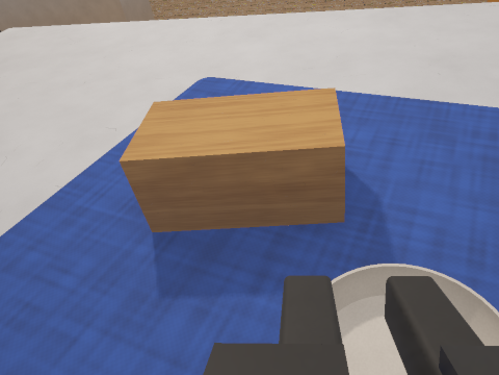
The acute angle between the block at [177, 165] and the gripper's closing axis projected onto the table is 0 deg.
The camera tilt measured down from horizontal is 39 deg.
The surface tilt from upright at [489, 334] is 20 deg.
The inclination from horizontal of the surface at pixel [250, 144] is 0 deg.
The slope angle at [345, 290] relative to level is 73 deg.
